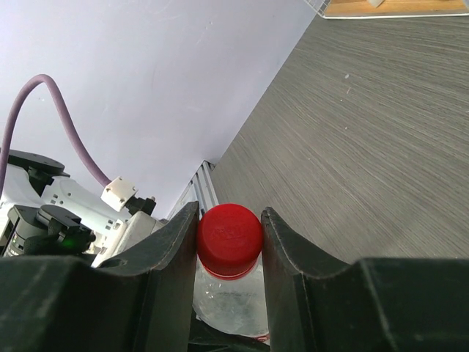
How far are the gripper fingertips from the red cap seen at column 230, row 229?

Estimated at 2.6 centimeters.

